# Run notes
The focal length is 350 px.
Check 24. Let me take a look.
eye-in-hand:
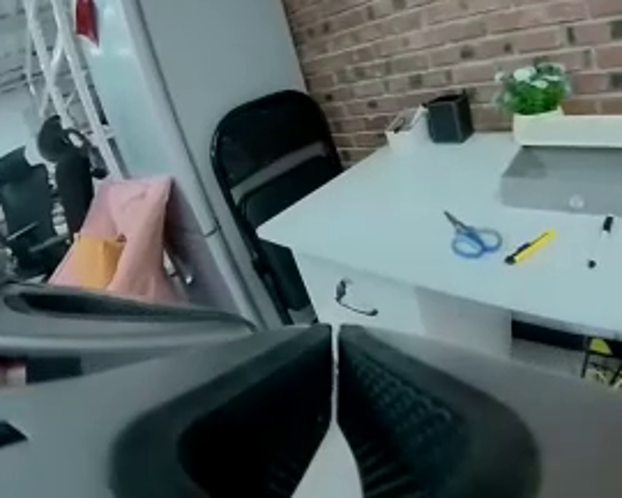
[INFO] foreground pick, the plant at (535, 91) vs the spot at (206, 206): plant at (535, 91)
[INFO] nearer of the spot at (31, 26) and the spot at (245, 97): spot at (245, 97)
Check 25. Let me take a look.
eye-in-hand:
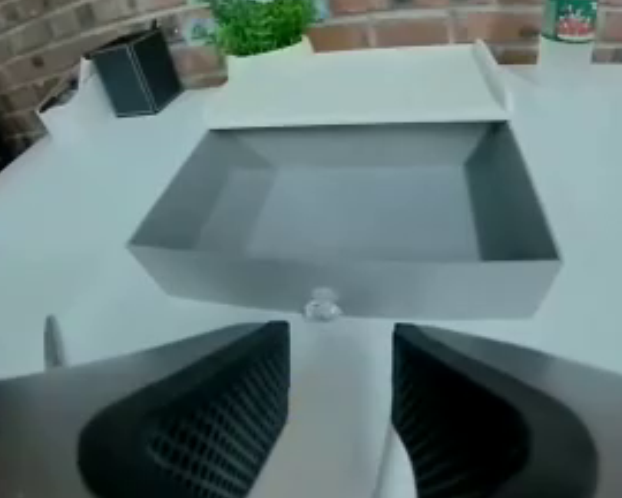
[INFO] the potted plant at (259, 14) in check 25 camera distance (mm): 333
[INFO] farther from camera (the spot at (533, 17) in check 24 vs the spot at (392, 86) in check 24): spot at (392, 86) in check 24
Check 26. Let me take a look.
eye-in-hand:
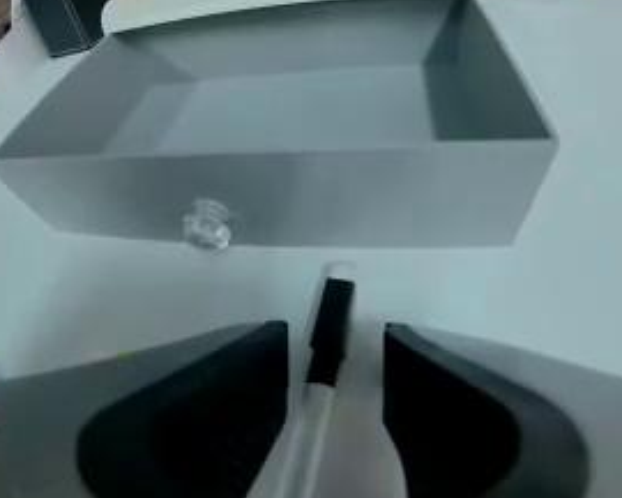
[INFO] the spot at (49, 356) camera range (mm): 137
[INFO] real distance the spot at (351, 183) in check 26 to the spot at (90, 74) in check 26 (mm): 191
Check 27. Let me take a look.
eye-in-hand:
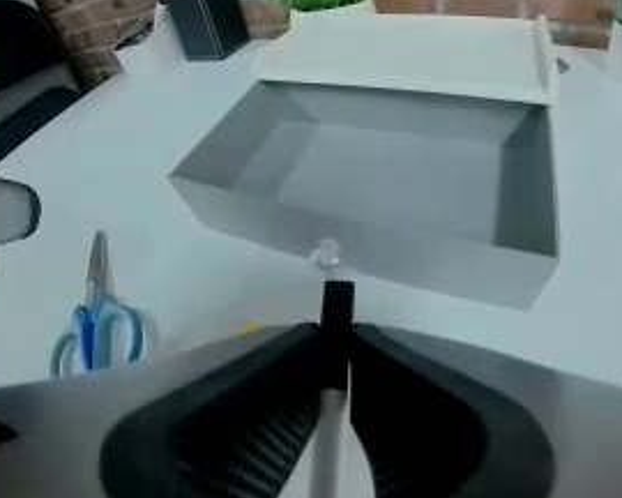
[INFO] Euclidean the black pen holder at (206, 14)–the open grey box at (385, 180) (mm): 412
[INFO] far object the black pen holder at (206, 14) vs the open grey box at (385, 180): black pen holder
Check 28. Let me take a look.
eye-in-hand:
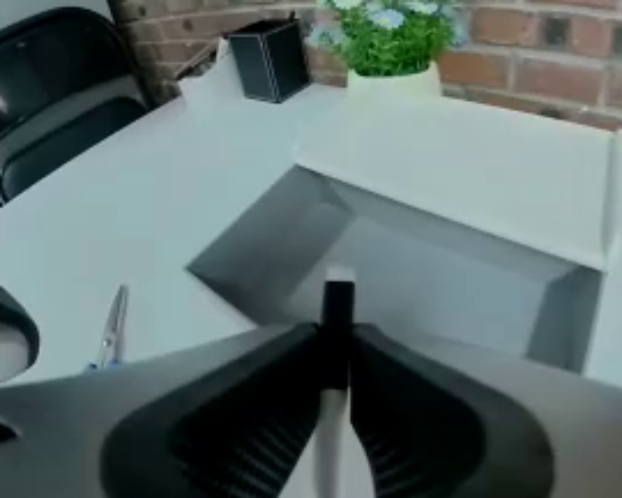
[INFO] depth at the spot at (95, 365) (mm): 262
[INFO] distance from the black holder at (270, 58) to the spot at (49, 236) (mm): 389
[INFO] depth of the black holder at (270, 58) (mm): 467
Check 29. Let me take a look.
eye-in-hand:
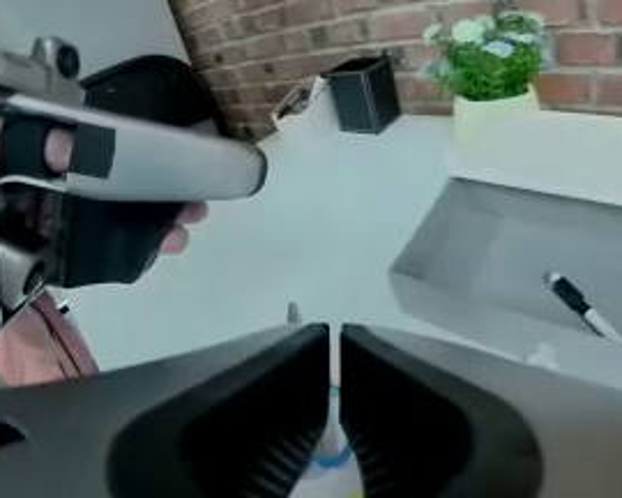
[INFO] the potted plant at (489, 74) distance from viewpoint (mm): 357
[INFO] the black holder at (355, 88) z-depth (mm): 524
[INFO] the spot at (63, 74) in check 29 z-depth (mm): 141
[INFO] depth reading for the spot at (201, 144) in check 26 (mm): 193
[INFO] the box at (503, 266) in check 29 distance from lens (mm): 285
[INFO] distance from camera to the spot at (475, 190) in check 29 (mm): 313
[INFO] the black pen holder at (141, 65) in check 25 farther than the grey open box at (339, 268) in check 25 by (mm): 267
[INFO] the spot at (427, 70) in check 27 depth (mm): 221
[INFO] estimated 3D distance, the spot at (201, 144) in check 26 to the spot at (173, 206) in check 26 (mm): 73
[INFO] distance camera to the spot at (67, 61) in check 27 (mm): 684
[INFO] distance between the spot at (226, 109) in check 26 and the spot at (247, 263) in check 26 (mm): 115
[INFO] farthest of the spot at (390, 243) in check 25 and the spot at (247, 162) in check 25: spot at (247, 162) in check 25
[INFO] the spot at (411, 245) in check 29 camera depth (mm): 276
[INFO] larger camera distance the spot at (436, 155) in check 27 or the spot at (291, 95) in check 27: spot at (291, 95) in check 27
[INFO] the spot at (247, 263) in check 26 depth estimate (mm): 148
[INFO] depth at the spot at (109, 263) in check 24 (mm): 1064
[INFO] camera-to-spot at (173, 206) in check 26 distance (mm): 135
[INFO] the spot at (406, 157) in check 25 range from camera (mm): 269
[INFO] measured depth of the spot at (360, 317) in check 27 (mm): 204
